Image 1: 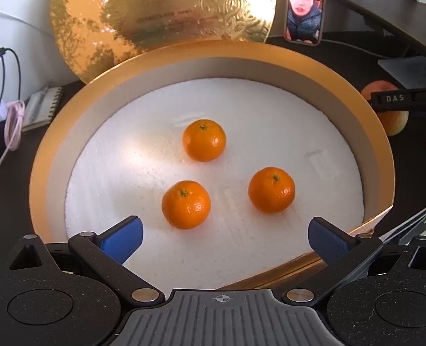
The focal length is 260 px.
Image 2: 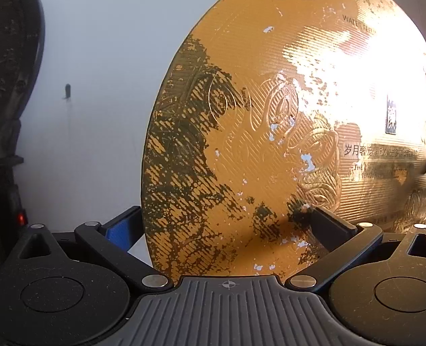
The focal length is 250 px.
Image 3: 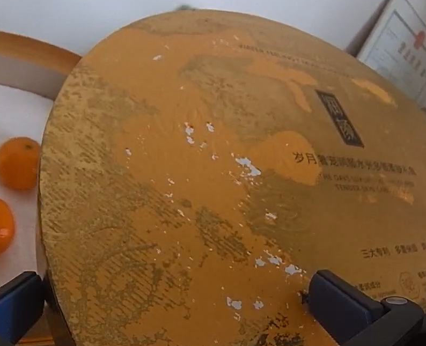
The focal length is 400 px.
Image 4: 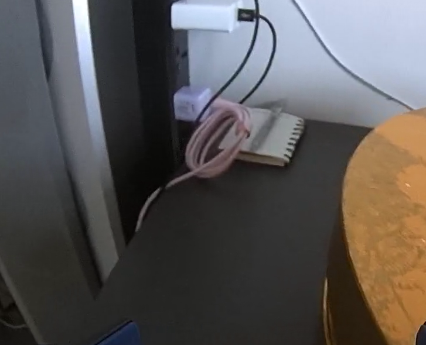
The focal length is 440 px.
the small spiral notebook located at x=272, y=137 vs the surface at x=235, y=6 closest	the surface at x=235, y=6
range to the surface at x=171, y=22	436 mm
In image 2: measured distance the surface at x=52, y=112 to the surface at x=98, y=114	70 mm
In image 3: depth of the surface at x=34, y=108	417 mm
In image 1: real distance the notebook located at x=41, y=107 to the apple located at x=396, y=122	593 mm
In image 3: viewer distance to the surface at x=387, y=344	77 mm
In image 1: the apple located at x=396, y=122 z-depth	289 mm
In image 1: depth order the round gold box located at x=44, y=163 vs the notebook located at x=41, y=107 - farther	the notebook
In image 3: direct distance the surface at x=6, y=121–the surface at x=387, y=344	400 mm
